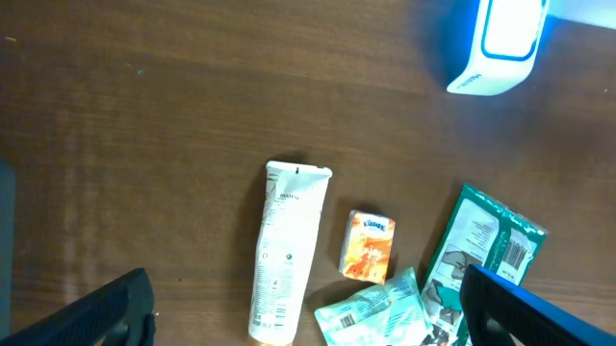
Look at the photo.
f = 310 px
gripper opening for the small orange carton ... 55 millimetres
the white tube distance from lens ... 340 millimetres
the small orange carton depth estimate ... 354 millimetres
